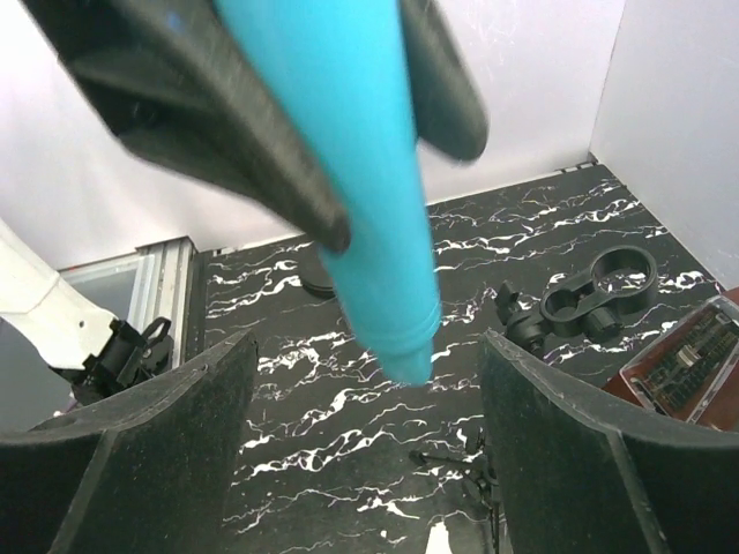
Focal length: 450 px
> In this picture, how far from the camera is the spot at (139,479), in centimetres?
About 7.4 centimetres
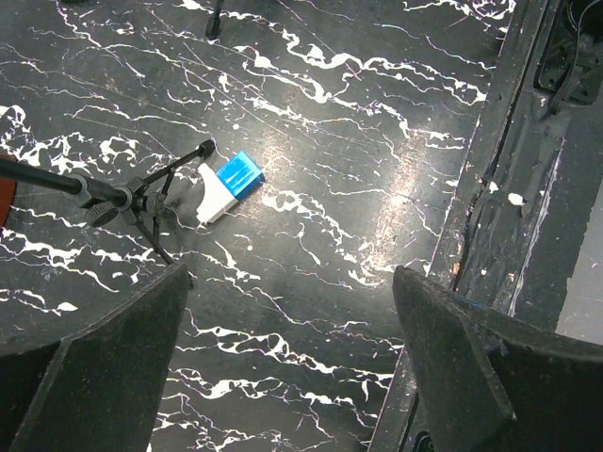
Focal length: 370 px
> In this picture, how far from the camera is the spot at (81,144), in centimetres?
About 41.2 centimetres
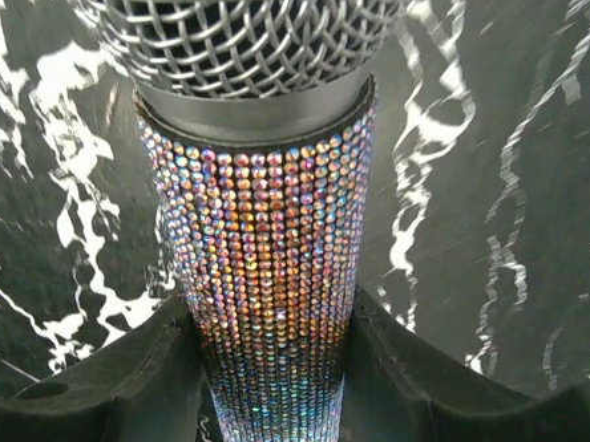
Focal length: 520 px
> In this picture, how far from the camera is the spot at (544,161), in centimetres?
About 21.8 centimetres
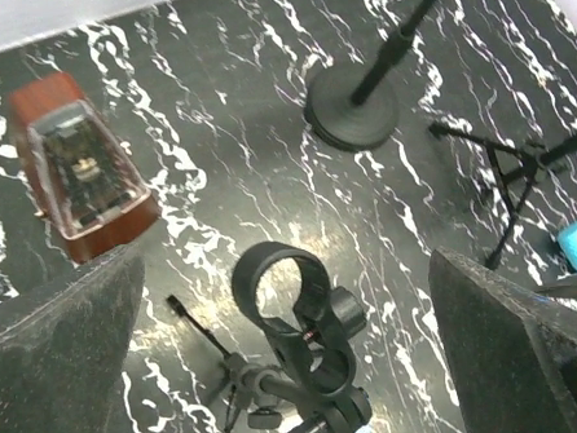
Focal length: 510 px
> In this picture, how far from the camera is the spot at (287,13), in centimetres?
About 59.4 centimetres
